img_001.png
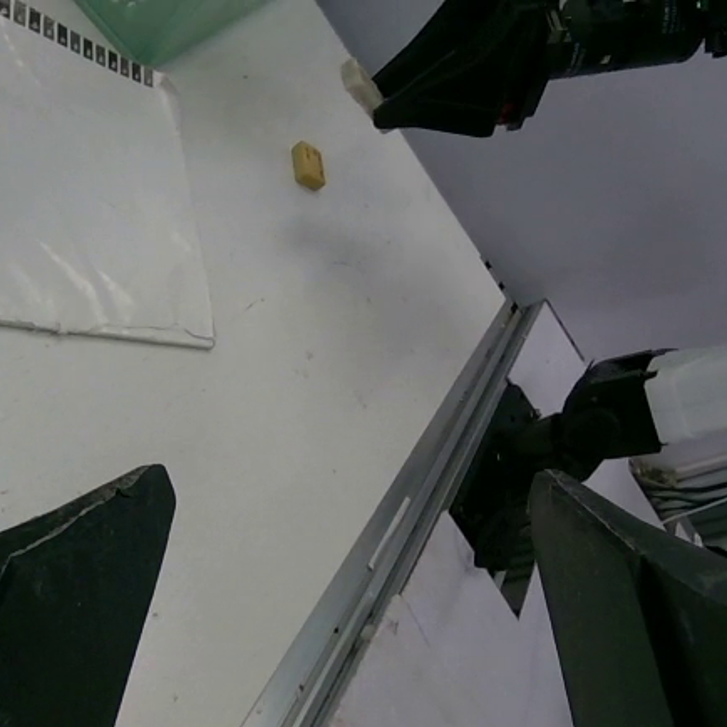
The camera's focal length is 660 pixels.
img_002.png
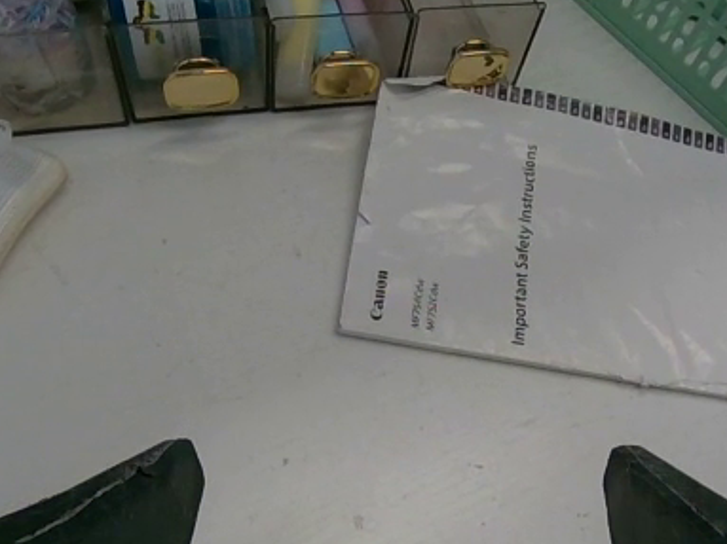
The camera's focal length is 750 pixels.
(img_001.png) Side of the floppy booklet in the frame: left.
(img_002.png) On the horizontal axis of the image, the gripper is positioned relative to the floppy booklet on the left.
